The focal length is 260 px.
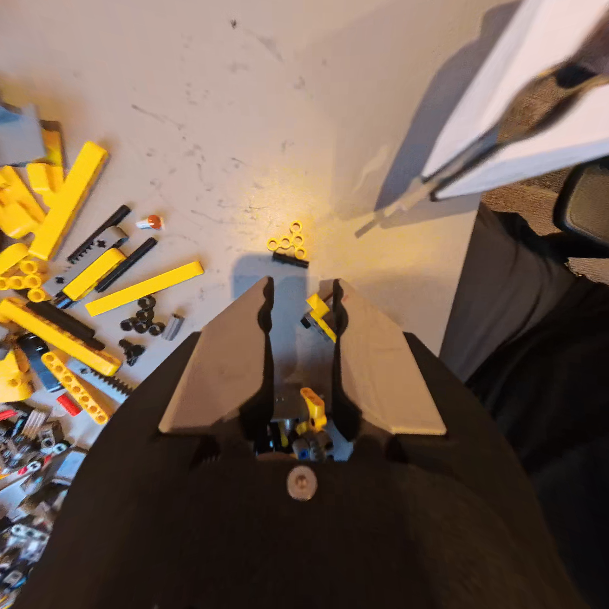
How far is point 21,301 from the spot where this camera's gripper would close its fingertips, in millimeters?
170

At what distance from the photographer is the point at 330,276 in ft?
0.57

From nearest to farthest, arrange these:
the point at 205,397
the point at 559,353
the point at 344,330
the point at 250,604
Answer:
the point at 250,604
the point at 205,397
the point at 344,330
the point at 559,353

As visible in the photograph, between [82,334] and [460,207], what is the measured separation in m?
0.26

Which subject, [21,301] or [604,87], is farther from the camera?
[21,301]

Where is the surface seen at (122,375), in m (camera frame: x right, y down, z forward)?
(-0.120, 0.047, 0.169)

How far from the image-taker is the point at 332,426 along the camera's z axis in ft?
0.64

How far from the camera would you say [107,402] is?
0.559ft

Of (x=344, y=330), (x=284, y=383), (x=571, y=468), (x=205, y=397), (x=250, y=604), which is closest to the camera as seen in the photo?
(x=250, y=604)

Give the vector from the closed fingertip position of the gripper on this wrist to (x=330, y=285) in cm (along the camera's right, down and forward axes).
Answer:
(1.8, 0.2, 2.2)

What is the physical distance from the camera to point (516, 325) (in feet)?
0.95

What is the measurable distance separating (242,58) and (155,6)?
0.158 feet

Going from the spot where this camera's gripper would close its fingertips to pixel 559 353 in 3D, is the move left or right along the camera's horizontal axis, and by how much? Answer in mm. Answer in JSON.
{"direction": "right", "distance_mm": 265}

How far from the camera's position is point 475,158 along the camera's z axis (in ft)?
0.34

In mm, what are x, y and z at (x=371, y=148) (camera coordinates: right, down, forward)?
(42, -98, 160)

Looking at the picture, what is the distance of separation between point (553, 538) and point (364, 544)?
12.11 inches

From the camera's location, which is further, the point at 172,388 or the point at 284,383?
the point at 284,383

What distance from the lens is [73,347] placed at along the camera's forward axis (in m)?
0.15

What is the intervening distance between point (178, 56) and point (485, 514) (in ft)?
0.73

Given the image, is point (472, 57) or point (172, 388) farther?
point (472, 57)

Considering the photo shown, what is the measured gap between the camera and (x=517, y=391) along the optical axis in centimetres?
26.6

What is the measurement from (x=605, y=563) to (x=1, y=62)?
0.50 meters

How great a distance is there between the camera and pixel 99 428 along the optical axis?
0.17 m

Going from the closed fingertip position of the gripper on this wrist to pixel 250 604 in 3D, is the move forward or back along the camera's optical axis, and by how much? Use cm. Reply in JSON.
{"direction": "back", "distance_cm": 11.5}

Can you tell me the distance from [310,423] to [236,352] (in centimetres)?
10.0

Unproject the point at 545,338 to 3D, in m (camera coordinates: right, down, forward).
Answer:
(0.263, 0.038, 0.280)

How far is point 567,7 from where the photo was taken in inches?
3.00
